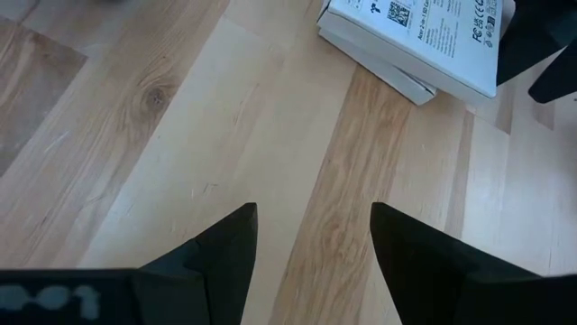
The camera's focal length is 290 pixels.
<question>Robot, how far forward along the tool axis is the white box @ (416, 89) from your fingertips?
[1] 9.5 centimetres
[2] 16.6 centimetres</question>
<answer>[1] 9.5 centimetres</answer>
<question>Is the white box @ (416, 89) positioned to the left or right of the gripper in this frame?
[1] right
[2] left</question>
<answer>[1] right</answer>
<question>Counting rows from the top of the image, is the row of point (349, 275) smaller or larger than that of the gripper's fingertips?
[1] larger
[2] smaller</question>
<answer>[1] larger</answer>
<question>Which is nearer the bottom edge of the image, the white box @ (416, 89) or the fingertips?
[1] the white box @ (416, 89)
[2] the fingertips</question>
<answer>[2] the fingertips</answer>
